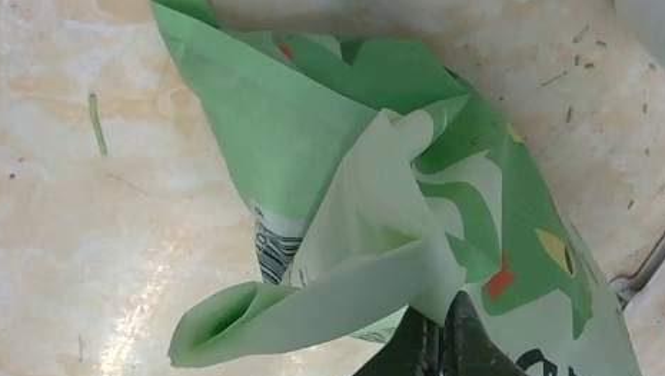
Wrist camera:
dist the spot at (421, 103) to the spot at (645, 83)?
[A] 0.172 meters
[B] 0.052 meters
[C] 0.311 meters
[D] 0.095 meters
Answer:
A
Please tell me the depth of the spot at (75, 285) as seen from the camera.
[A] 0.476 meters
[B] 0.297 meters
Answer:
B
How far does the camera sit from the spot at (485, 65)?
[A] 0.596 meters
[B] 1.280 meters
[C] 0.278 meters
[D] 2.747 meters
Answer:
C
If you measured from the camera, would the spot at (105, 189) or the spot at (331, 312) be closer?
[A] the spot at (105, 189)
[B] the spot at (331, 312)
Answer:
B
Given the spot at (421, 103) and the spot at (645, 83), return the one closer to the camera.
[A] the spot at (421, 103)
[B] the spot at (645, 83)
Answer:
A
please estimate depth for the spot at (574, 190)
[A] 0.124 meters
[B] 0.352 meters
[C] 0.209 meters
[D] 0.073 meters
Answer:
B
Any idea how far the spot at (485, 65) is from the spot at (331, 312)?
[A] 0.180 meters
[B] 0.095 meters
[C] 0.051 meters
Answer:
A
